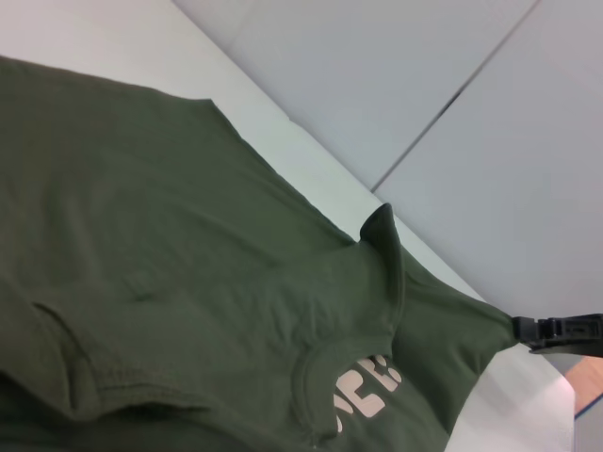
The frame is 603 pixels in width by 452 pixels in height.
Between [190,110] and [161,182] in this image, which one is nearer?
[161,182]

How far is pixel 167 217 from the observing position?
41.1cm

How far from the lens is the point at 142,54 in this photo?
0.683 m

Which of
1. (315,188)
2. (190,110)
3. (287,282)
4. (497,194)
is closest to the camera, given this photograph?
(287,282)

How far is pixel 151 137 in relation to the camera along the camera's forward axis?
19.46 inches

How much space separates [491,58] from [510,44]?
0.030 meters

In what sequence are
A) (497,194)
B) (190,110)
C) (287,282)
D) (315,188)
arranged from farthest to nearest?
(497,194)
(315,188)
(190,110)
(287,282)

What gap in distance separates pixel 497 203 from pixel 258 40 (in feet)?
1.633

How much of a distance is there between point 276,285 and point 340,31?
0.642 metres

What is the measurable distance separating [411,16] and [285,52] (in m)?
0.223

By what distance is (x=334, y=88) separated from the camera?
3.122 ft

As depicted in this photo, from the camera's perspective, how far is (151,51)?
0.720 meters

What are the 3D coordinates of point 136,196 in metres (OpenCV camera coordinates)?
(-0.112, -0.024, 0.407)

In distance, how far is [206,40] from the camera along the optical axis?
40.13 inches

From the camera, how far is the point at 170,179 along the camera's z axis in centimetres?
45.8

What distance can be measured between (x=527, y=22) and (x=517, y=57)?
0.049 m

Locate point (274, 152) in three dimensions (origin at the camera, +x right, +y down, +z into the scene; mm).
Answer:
(-26, -100, 734)

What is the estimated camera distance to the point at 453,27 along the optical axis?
857 millimetres

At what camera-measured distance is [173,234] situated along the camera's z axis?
1.316 feet

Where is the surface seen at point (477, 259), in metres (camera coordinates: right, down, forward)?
(0.271, 0.044, 0.859)

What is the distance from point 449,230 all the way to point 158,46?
49.4 cm

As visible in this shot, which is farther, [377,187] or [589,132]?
[377,187]
